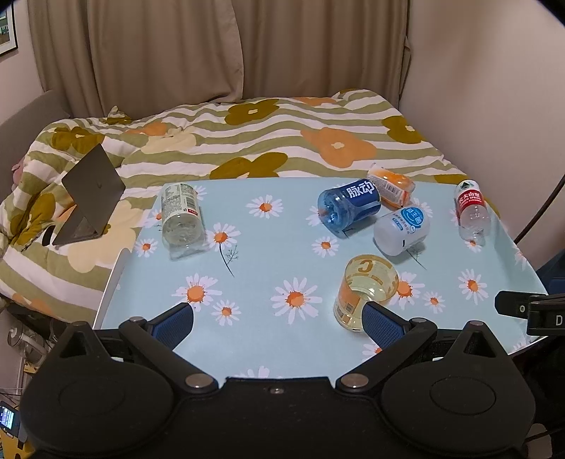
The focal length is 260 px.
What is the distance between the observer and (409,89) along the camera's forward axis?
1.185 meters

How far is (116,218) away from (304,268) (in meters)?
0.661

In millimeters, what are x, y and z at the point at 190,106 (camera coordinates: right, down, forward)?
(-473, -755, 1248)

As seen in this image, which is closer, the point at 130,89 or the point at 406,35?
the point at 406,35

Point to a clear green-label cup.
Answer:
(181, 219)

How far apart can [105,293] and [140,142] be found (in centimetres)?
88.5

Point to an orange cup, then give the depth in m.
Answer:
(390,187), 0.416 m

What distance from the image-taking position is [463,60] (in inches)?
27.99

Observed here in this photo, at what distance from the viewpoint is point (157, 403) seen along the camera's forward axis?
4.8cm

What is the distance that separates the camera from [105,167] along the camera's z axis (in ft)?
2.409

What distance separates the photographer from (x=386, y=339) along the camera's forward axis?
11.2cm

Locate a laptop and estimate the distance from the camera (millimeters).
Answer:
[90,197], 635 millimeters

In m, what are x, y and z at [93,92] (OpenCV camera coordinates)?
(-1.128, -0.938, 1.120)

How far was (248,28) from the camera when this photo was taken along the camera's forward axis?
3.368 feet

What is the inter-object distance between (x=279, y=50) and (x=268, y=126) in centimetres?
64.0

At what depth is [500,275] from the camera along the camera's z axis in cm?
33.8

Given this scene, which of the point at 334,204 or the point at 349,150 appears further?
the point at 349,150

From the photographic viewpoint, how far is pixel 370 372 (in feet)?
0.207

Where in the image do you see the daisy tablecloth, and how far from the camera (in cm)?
(268, 254), 38.3 cm

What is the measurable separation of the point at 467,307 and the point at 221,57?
1439 mm

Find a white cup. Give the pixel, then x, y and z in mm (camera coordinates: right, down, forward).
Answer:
(402, 229), at (173, -21, 335)

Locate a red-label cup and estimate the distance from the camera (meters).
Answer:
[471,211], 0.374 meters

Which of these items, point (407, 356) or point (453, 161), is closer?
point (407, 356)
